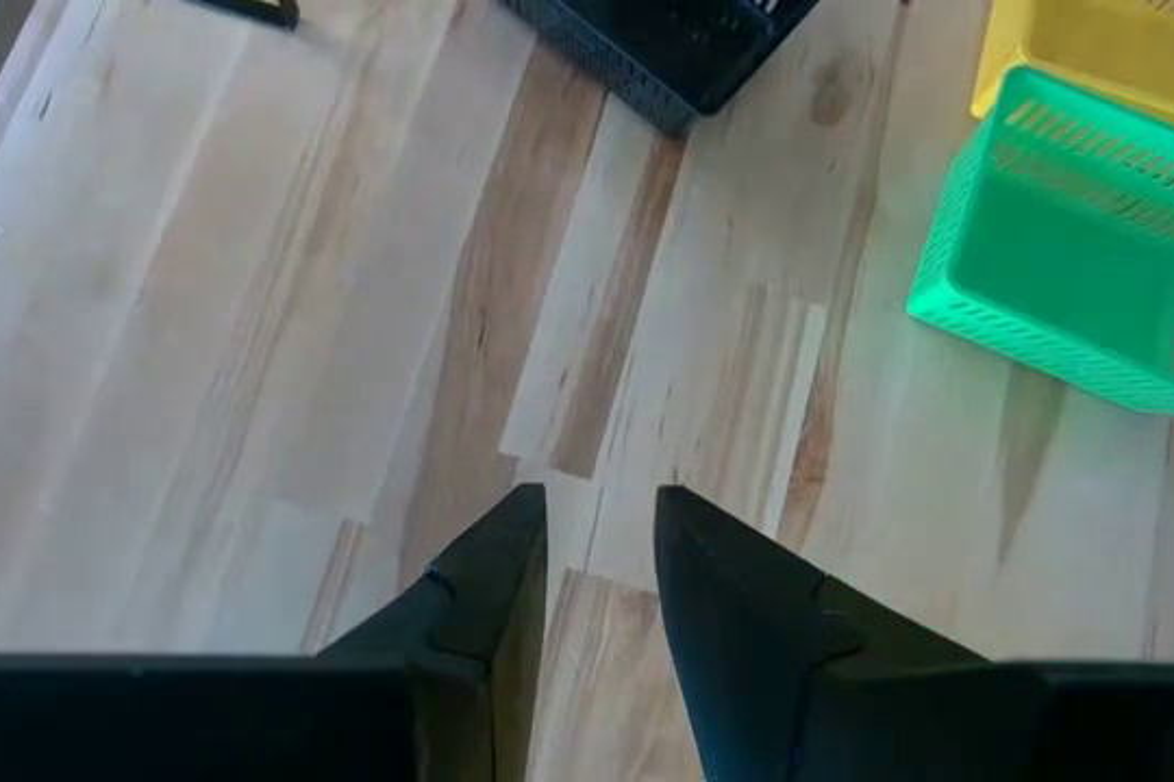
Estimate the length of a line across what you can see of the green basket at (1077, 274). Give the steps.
Physical size ≈ 11.6 cm
Opposite edges: (1059, 376), (1164, 125)
Size in pixels = √((1164 - 1059)² + (376 - 125)²) = 272 px
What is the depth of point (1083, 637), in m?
0.325
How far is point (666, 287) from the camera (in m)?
0.341
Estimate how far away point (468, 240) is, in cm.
33.9
